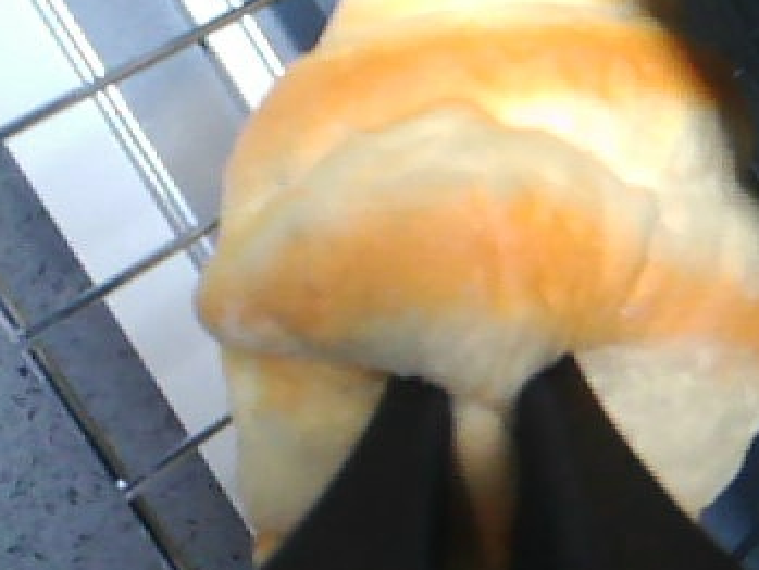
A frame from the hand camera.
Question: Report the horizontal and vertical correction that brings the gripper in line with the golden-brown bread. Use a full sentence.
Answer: Lining the jaws up with the golden-brown bread requires a translation of 0.2 centimetres left and 3.0 centimetres up.

